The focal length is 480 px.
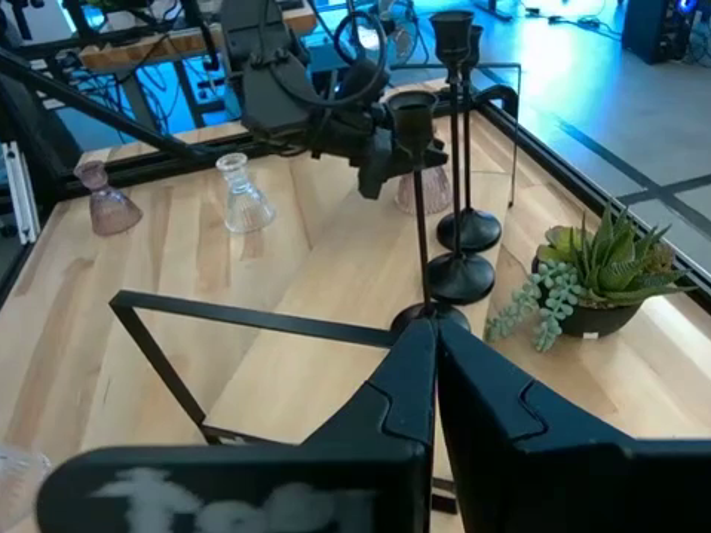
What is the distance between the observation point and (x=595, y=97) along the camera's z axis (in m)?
2.773

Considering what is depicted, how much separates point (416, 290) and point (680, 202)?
1959 mm

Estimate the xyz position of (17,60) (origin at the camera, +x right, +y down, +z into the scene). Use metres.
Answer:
(-0.467, -0.287, 0.707)

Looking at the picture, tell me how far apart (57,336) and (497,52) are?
377.6cm

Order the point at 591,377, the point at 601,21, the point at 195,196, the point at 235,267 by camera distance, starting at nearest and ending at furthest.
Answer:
1. the point at 591,377
2. the point at 235,267
3. the point at 195,196
4. the point at 601,21

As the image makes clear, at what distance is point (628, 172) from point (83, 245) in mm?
2201

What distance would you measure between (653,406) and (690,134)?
8.331ft

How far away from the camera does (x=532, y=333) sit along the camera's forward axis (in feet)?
1.473

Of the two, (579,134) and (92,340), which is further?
(579,134)

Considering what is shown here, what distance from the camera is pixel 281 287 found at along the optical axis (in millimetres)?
561

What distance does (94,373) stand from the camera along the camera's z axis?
1.656 ft

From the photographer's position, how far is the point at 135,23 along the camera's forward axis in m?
1.677

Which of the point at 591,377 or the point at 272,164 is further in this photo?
the point at 272,164

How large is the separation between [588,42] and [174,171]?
378.8 centimetres

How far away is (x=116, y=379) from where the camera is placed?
1.615 ft

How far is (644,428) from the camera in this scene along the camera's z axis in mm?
359

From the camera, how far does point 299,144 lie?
486mm

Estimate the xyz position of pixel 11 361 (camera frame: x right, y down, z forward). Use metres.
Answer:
(-0.362, 0.100, 0.537)

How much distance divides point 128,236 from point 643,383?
2.150ft

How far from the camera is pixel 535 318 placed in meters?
0.459

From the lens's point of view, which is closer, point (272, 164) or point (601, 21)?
point (272, 164)

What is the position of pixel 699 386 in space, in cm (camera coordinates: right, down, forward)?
(28.8, 10.1, 37.8)

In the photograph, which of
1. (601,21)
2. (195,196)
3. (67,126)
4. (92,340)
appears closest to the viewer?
(92,340)
